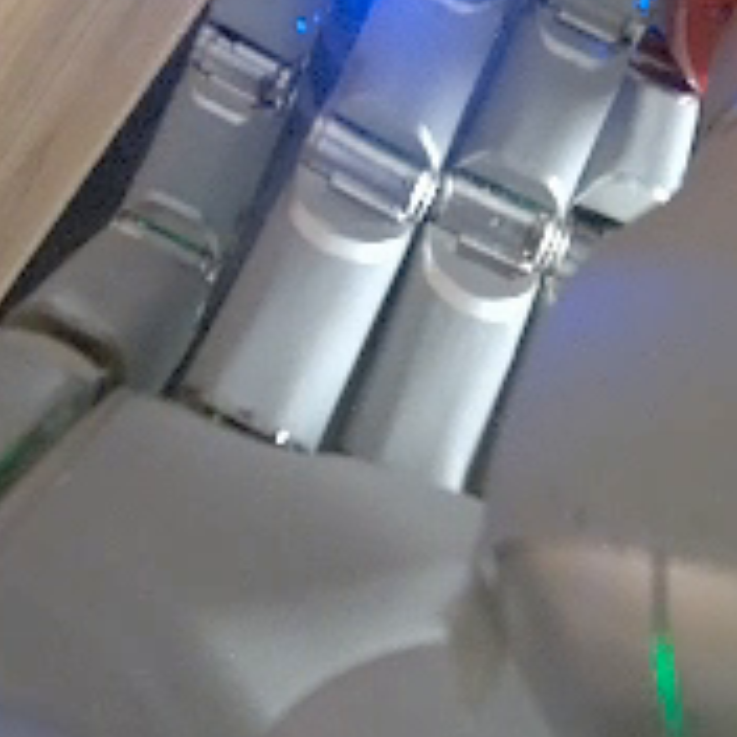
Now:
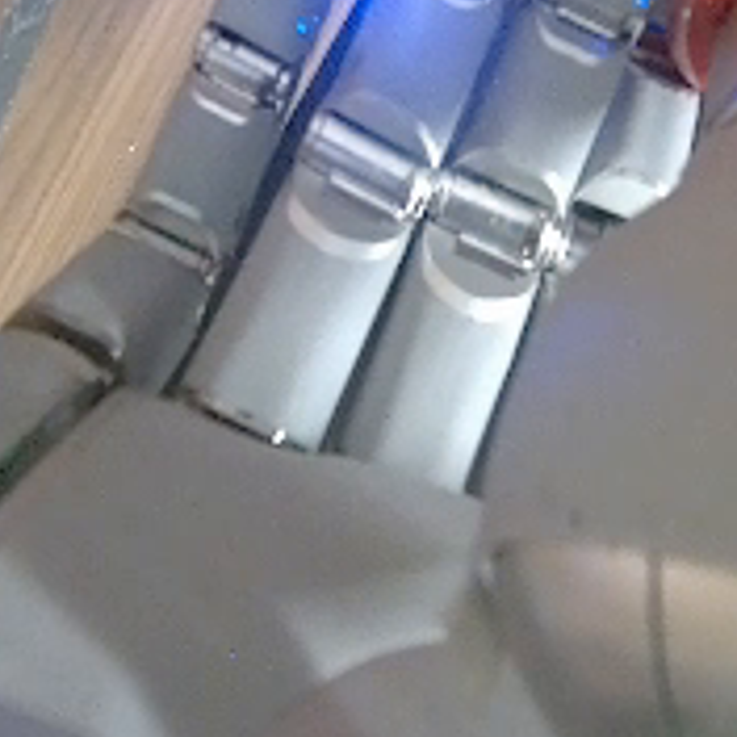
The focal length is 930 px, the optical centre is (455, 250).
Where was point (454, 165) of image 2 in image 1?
moved
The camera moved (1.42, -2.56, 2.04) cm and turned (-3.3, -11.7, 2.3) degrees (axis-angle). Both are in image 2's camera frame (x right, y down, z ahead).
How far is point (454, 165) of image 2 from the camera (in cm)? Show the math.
In image 1: it moved, so can't triangulate
Estimated depth ≈ 10.9 cm
